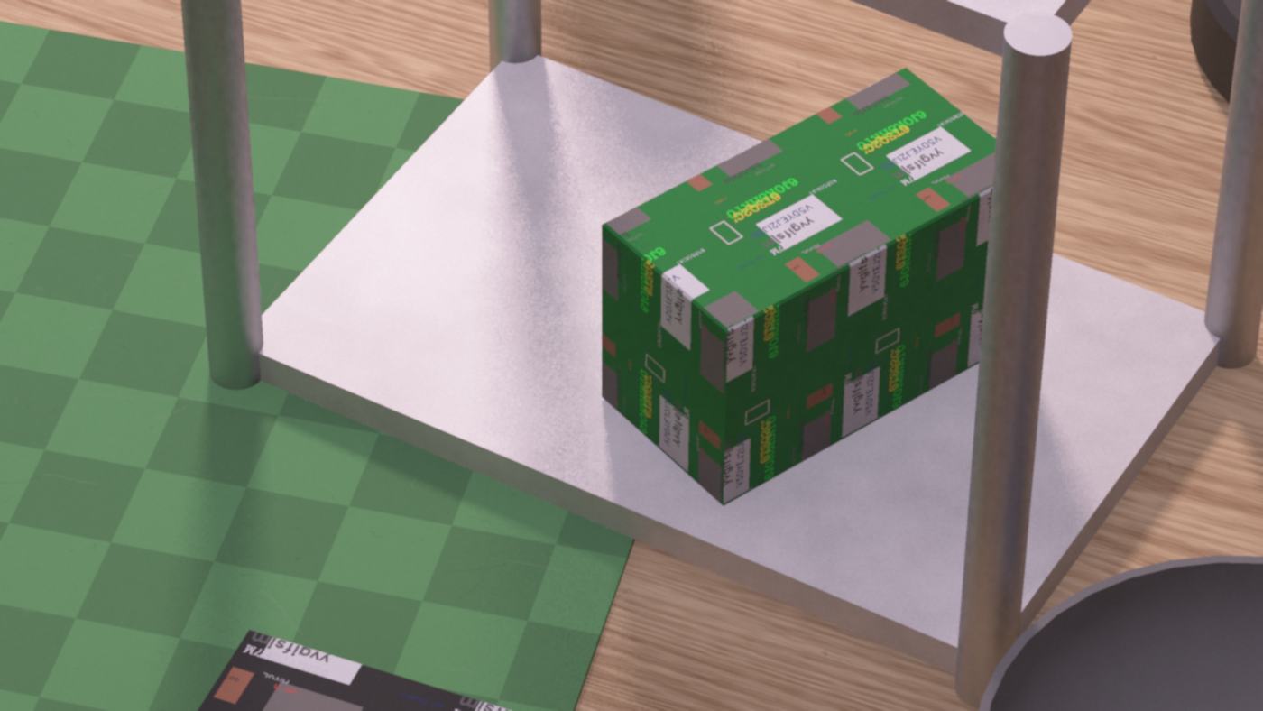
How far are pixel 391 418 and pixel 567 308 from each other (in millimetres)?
72

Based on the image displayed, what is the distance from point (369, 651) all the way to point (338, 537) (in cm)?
5.0

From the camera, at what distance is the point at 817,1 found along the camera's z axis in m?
1.676

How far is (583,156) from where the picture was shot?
1593 mm

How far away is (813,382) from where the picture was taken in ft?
4.813

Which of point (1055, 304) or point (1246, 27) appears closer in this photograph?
point (1246, 27)

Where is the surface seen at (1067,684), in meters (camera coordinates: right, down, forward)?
(0.128, 0.097, 1.409)

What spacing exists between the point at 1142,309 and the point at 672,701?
220 millimetres

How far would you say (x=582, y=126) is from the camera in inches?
63.16

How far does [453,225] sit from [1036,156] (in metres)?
0.333

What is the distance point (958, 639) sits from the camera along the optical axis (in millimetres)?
1422

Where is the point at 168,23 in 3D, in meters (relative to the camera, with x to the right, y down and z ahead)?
(-0.161, -0.115, 1.665)

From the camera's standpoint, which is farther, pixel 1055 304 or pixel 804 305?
pixel 1055 304

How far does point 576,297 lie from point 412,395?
0.069 m

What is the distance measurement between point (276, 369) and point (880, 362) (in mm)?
194

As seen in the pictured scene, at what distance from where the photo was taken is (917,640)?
1440 millimetres

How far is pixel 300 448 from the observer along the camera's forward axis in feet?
4.953

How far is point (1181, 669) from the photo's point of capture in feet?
4.669

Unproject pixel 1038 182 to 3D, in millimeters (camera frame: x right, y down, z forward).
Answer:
(109, -46, 1287)

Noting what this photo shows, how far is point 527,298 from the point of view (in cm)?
154.3
